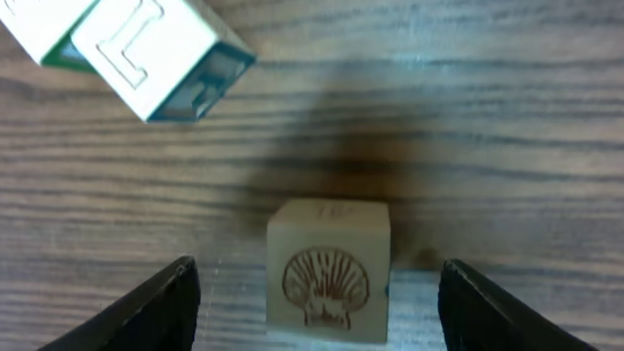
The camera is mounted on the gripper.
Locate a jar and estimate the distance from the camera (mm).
no jar in view
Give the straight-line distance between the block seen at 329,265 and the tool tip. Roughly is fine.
approximately 11 millimetres
